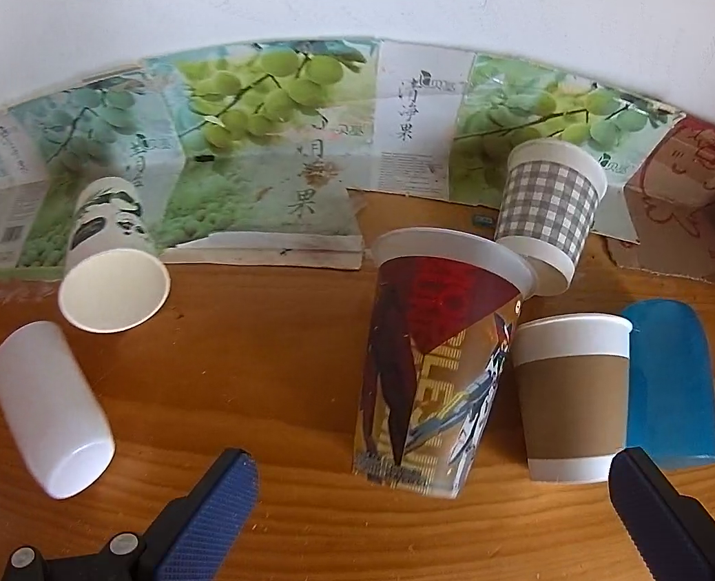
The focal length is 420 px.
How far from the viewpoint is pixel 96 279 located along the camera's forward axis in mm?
210

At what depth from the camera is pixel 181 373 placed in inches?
9.58

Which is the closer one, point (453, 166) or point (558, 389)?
point (558, 389)

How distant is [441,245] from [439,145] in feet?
0.483

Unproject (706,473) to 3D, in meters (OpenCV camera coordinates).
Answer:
(0.243, 0.127, 0.202)

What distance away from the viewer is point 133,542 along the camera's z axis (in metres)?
0.068

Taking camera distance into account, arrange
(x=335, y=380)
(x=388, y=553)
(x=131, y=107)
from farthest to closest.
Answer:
(x=131, y=107)
(x=335, y=380)
(x=388, y=553)

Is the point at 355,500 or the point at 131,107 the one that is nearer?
the point at 355,500

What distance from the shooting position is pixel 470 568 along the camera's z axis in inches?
7.50

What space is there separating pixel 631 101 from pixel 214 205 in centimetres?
30.3

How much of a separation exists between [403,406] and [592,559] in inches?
6.34

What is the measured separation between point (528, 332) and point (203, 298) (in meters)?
0.199

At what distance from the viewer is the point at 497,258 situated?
0.184 metres

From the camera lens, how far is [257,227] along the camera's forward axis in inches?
11.27

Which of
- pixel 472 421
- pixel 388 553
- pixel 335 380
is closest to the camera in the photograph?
pixel 472 421

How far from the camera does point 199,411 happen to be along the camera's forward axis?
233 mm

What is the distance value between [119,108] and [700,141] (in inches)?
17.79

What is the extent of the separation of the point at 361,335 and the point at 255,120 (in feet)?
0.572

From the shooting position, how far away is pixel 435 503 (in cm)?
20.9

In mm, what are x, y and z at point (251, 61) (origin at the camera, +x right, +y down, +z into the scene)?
(-74, -148, 242)

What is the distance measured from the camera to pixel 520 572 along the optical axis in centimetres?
18.7

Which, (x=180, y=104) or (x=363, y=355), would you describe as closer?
(x=363, y=355)

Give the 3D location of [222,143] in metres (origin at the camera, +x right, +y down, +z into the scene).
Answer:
(-0.108, -0.116, 0.308)
